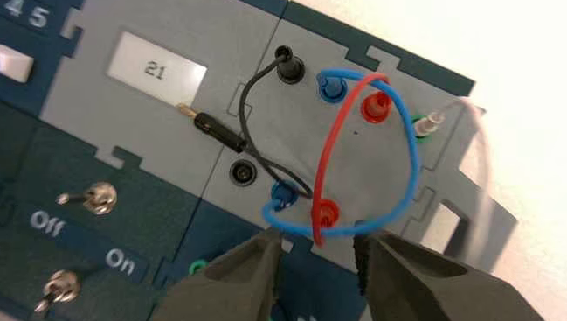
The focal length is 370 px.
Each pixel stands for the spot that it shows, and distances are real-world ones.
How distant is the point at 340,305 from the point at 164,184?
0.110 meters

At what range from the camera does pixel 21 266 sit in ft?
0.687

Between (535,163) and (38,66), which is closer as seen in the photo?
(38,66)

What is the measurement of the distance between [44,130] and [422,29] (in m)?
0.229

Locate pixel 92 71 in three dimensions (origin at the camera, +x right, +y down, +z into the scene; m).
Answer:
(-0.101, -0.047, 0.201)

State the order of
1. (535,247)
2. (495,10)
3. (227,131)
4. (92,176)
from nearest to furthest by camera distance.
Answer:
(227,131)
(92,176)
(495,10)
(535,247)

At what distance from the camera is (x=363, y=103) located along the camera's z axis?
7.07 inches

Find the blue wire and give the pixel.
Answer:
(412, 166)

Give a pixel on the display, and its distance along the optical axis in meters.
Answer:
(157, 67), 0.196 meters

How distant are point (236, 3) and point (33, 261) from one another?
17.8 cm

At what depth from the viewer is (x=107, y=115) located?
20.0 cm

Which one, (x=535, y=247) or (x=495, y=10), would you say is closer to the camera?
(x=495, y=10)

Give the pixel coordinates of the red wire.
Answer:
(325, 152)

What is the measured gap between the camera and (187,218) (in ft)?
0.642

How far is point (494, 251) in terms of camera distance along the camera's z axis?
6.94 inches

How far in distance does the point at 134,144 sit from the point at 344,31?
0.403 ft

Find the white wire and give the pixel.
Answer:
[484, 161]

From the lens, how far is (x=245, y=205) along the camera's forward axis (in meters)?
0.192

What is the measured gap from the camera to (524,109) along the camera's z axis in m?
0.229

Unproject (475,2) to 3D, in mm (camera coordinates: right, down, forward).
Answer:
(121, -99, 229)

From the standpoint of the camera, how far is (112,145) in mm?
200
